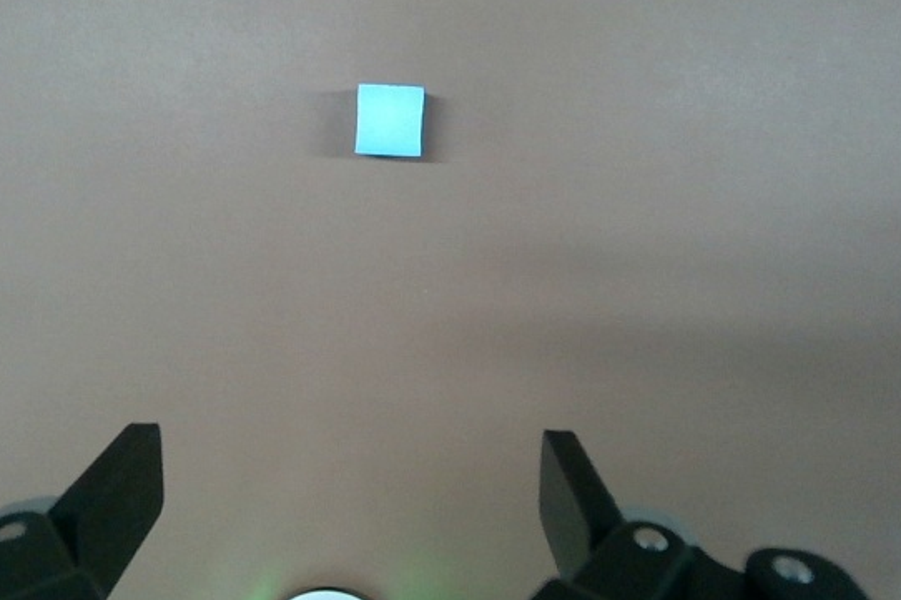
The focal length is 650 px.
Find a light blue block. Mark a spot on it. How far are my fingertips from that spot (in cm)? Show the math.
Where the fingertips would meet: at (352, 466), depth ≈ 16.4 cm
Light blue block: at (389, 108), depth ≈ 57.2 cm
Forward = object depth - fingertip depth = 57.2 - 16.4 = 40.8 cm
Right of the fingertips ≈ 0.8 cm
Down from the fingertips ≈ -16.4 cm
Straight-line distance = sqrt(forward^2 + right^2 + down^2) = sqrt(40.8^2 + 0.8^2 + (-16.4)^2) = 44.0 cm
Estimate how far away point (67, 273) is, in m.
0.652
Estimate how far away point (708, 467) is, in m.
0.677
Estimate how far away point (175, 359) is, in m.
0.663
